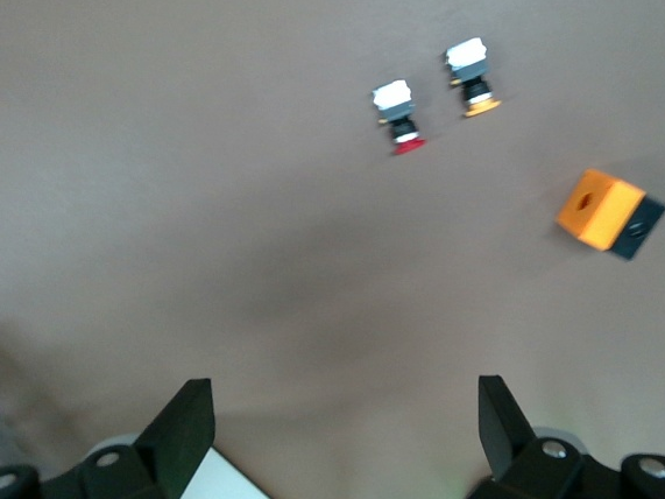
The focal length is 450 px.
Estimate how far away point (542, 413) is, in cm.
63.2
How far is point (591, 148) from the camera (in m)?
0.53
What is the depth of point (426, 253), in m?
0.57
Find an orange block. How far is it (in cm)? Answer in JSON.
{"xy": [601, 204], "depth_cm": 47.1}
